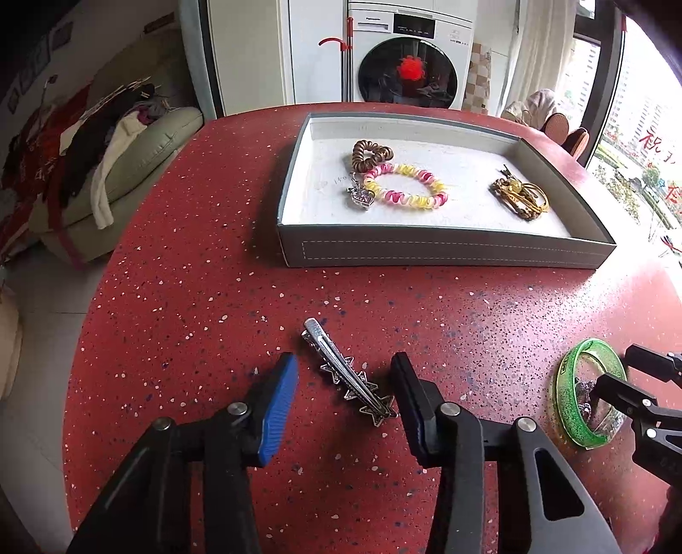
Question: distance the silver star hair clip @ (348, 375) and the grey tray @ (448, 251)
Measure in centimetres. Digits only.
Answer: 9.4

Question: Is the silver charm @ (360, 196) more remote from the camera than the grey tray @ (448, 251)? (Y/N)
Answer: Y

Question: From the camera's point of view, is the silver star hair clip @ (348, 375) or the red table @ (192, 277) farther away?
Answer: red table

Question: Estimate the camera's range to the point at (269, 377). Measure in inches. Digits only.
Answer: 3.8

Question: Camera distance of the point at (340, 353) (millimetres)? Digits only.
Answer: 125

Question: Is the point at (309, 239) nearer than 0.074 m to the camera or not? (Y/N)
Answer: N

